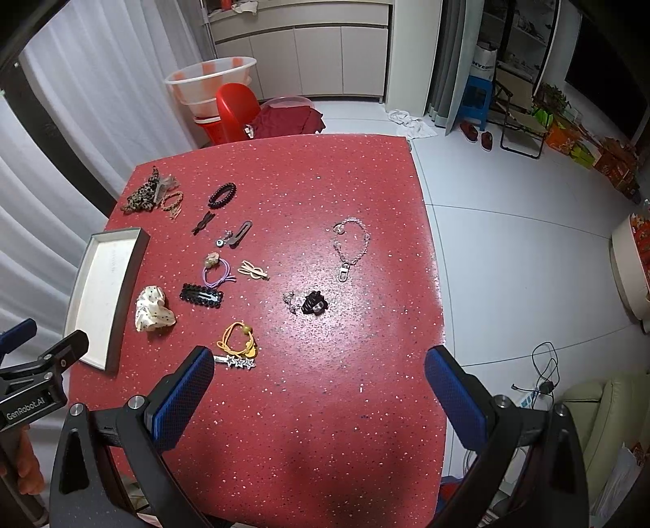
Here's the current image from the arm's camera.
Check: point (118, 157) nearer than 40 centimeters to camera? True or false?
false
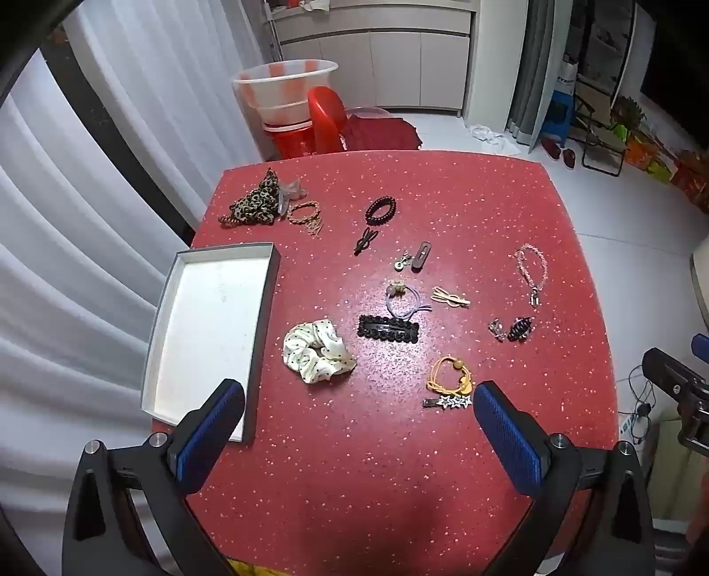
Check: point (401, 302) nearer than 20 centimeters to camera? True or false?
false
